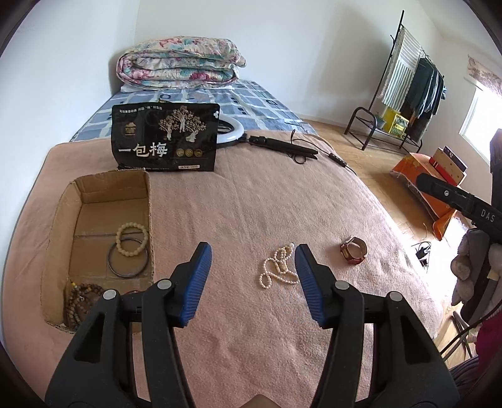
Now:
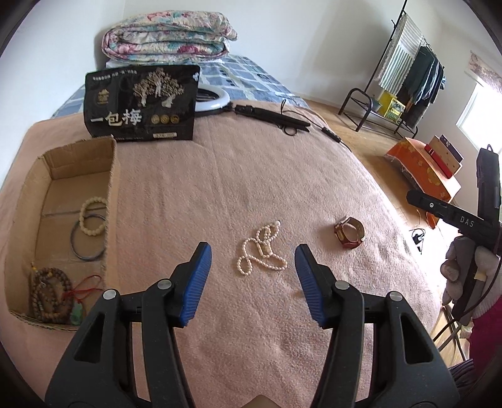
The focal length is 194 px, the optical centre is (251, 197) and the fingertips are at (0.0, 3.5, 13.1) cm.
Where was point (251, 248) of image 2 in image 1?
[270, 266]
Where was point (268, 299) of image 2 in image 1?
[285, 307]
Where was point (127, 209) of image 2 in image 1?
[161, 234]
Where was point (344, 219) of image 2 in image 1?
[349, 239]
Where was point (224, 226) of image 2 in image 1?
[247, 248]
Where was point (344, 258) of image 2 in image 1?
[349, 273]
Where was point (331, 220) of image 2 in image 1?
[337, 240]
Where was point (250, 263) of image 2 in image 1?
[270, 278]
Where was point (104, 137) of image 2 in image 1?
[137, 169]
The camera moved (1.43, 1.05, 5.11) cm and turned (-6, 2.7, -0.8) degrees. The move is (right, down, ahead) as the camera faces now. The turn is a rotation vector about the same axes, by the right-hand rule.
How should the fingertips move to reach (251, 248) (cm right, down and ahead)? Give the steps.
In image 1: (270, 266)
Lens distortion: small
Without the rotation = (270, 266) rotated by (6, -2.7, 0.8) degrees = (260, 244)
Parallax in x = 260 - 251 = 9 px, too small to triangulate
Depth ≈ 24.8 cm
Right of the camera = (x - centre x) × depth / focal length = (251 - 251) × 24.8 / 194 = 0.0 cm
Down from the camera = (y - centre y) × depth / focal length = (248 - 197) × 24.8 / 194 = 6.5 cm
From the fingertips = (right, down, depth) - fingertips = (0.0, 6.5, 24.8) - (0.0, 3.5, 13.1) = (0.0, 3.0, 11.7) cm
Would closing now pinch that exact spot? no
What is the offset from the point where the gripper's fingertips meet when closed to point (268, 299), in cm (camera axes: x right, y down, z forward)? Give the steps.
In image 1: (285, 307)
Lens distortion: too large to triangulate
Depth ≈ 20.9 cm
Right of the camera ≈ 2.0 cm
Down from the camera ≈ 12.1 cm
From the fingertips = (right, down, depth) - fingertips = (2.0, 12.1, 20.9) - (0.0, 3.5, 13.1) = (2.0, 8.6, 7.8) cm
Would closing now pinch that exact spot? no
